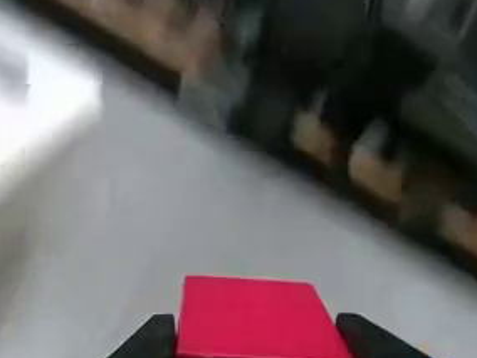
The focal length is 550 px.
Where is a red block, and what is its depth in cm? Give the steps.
Position in the image: (261, 340)
Edges: (179, 336), (345, 347)
Apparent size = sqrt((345 - 179)**2 + (347 - 336)**2) = 166 px
True size ~ 2.8 cm
Distance from the camera = focal length * true size / apparent size = 550 * 2.8 / 166 = 9.3 cm
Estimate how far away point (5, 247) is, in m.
0.246
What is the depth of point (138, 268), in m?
0.310
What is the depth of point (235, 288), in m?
0.113
